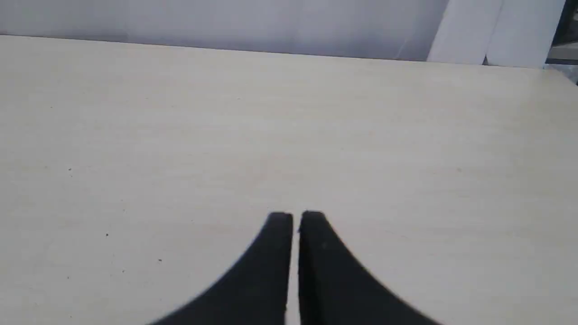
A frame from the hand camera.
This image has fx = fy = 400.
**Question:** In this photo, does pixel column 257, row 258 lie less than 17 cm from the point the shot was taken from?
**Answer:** Yes

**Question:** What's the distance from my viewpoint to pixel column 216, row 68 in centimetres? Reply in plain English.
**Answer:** 62.4 cm or so.

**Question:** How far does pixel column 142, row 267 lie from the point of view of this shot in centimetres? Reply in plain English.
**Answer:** About 31.0 cm.

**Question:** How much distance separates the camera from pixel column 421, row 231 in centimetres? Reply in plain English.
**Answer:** About 36.8 cm.

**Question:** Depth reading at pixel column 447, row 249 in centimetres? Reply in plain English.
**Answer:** That's 35.3 cm.

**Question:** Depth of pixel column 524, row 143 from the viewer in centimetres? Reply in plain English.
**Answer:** 51.4 cm, roughly.

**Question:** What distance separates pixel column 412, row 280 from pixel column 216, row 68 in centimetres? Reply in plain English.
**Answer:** Best guess: 43.5 cm.

